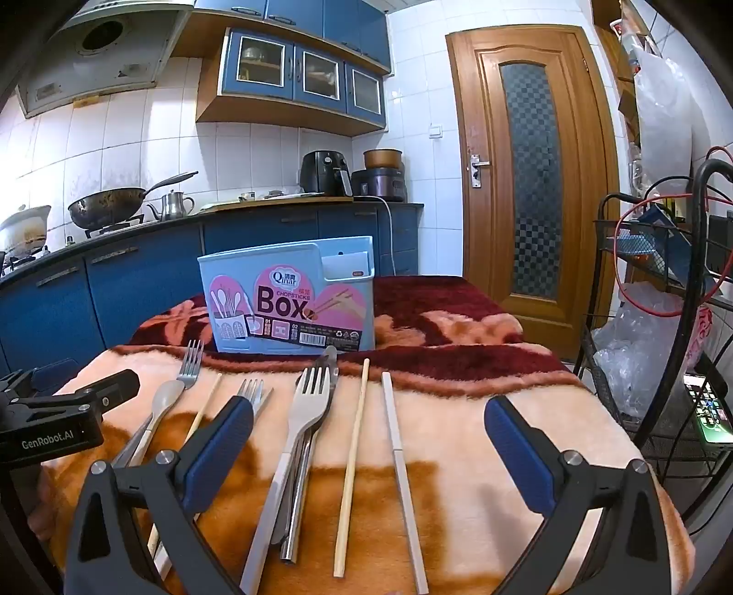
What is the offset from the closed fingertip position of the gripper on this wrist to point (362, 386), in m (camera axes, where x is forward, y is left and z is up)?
(0.088, 0.005, -0.018)

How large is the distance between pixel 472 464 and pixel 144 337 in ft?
1.492

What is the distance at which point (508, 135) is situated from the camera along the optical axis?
1045mm

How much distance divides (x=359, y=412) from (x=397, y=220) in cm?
139.3

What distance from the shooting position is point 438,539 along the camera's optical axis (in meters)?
0.096

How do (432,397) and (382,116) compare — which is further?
(382,116)

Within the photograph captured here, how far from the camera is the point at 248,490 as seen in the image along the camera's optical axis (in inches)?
4.91

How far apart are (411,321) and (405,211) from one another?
128.6 cm

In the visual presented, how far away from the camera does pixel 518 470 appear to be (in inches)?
2.81

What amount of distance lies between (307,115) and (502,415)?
5.202 feet

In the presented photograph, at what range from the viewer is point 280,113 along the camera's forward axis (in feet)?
3.576

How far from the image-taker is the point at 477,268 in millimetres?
1386

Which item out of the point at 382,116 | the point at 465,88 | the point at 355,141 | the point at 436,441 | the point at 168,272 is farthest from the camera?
the point at 355,141

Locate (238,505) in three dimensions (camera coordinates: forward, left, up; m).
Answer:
(0.114, 0.069, -0.100)

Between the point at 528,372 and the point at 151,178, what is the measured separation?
4.693ft

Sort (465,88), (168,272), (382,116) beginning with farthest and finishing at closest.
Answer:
(382,116) > (465,88) > (168,272)

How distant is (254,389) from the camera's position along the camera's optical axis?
0.216 meters

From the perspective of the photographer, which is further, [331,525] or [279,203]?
[279,203]

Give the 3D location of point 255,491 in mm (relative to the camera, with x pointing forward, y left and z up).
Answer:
(125, 62, -96)

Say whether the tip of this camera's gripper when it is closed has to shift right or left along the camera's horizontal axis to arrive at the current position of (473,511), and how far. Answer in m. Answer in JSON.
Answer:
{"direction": "right", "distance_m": 0.051}

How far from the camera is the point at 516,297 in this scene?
1.316m

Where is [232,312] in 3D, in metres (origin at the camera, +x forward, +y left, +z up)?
(0.274, 0.142, 0.006)

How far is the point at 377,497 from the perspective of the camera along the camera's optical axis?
0.406 ft

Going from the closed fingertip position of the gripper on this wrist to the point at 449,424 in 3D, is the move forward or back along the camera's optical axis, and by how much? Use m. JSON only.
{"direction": "forward", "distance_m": 0.043}

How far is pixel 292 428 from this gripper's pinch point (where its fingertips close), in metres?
0.063

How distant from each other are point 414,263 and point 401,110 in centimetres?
100.2

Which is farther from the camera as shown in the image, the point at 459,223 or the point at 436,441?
the point at 459,223
